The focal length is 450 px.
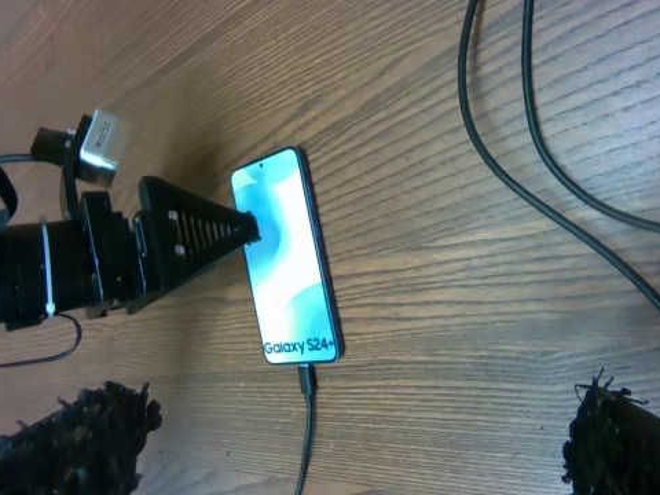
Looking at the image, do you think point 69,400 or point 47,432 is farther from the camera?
point 69,400

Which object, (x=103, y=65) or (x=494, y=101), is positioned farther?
(x=103, y=65)

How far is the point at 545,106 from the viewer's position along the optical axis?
0.231 m

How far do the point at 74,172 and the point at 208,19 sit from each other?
0.567ft

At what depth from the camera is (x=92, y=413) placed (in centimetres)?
8.0

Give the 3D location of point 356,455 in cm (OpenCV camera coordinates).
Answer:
(2.0, 15.2, 32.4)

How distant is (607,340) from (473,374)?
0.257 ft

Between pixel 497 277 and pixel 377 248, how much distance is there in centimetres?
8.1

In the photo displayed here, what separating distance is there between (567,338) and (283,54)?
27.2 cm

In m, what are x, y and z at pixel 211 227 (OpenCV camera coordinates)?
(-0.077, -0.013, 0.300)

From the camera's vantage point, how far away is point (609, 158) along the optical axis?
0.215 meters

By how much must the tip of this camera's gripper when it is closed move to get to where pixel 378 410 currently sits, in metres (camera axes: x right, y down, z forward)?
(0.028, 0.079, 0.215)

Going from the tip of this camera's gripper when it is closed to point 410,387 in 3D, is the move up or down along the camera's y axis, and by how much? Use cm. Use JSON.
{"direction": "down", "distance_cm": 5.9}

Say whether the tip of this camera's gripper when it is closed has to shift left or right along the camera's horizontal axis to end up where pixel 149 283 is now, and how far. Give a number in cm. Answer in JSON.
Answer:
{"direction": "left", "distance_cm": 11.1}

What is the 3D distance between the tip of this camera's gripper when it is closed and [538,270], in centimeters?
18.3

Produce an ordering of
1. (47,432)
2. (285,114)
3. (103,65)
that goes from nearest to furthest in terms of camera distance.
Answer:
(47,432) → (285,114) → (103,65)

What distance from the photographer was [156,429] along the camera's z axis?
0.469m

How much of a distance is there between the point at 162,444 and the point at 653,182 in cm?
48.2

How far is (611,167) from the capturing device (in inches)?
8.47

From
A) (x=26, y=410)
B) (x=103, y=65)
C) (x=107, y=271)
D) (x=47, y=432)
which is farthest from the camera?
(x=26, y=410)

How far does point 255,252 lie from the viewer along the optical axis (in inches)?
14.04

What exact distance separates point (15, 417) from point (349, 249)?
0.650 m

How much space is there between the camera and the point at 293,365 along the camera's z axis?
34.6 cm

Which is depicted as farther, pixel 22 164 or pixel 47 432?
pixel 22 164

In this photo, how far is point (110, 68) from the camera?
1.538 feet

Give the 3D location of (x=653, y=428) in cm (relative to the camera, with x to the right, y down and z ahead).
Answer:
(5.3, 3.0, 6.9)

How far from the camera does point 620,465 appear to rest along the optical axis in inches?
3.02
